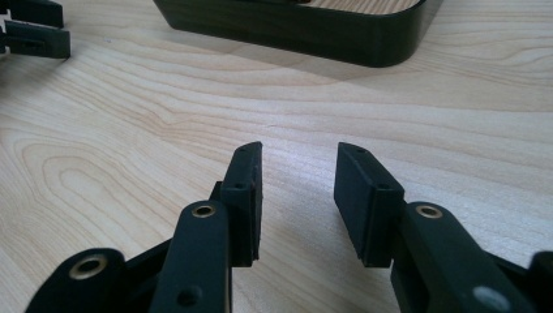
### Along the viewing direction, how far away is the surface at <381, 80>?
14.6 centimeters.

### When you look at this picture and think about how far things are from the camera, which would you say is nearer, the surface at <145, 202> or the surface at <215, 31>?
The surface at <145, 202>.

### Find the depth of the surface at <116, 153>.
16.7 centimeters.

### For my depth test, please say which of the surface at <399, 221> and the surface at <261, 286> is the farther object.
The surface at <261, 286>.

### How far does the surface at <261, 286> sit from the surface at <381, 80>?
11.4 centimeters.

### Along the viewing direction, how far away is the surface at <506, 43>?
13.8 centimeters.

